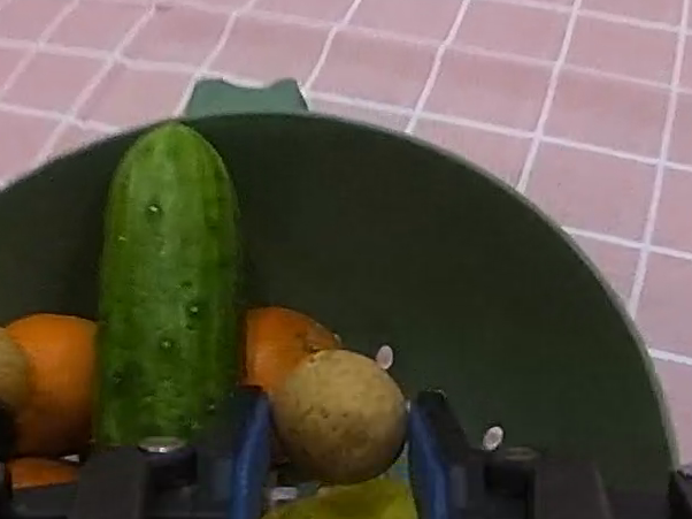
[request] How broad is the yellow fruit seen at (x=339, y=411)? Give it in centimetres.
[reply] 2.2 centimeters
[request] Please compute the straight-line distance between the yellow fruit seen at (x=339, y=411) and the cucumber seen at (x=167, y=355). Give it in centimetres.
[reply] 5.7 centimeters
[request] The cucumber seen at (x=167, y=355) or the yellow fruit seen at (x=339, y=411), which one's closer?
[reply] The yellow fruit
